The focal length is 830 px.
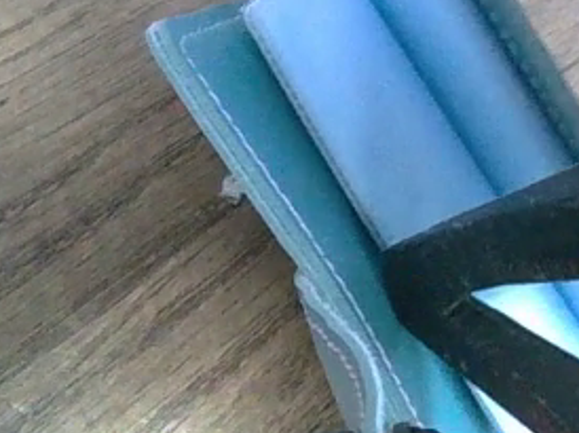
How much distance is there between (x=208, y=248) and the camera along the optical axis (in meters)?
0.17

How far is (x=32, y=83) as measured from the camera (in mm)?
157

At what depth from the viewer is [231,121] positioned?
0.394 ft

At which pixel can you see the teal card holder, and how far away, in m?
[320, 193], 0.130 m

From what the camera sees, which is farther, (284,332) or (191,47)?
(284,332)

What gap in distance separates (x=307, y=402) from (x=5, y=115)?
0.08 m

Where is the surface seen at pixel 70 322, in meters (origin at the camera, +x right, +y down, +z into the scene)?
(-0.038, 0.018, 0.151)

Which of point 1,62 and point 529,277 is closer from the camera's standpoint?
point 529,277

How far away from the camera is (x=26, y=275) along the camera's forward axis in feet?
0.49

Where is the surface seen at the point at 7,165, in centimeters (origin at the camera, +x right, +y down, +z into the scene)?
(-5.0, -0.9, 15.2)

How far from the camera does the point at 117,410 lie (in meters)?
0.15

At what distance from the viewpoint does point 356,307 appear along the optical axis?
12.3 centimetres

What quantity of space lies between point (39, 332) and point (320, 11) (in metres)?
0.07

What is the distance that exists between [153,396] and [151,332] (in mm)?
11

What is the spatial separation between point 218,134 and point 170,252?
0.158 feet

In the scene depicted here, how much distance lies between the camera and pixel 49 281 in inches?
5.95

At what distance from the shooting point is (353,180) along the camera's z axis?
0.433 ft

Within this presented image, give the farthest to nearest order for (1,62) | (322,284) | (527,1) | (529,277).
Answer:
(527,1)
(1,62)
(322,284)
(529,277)
